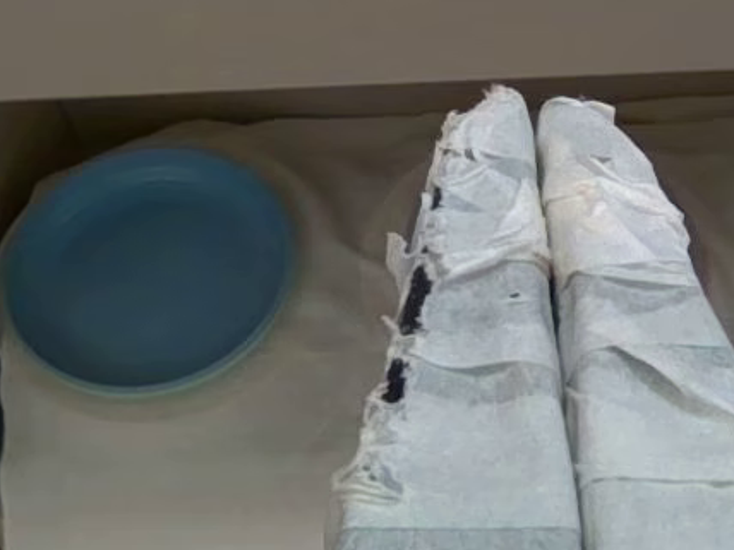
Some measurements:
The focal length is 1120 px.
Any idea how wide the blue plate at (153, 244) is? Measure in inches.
about 7.7 inches
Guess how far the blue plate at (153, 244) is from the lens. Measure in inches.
about 31.7 inches
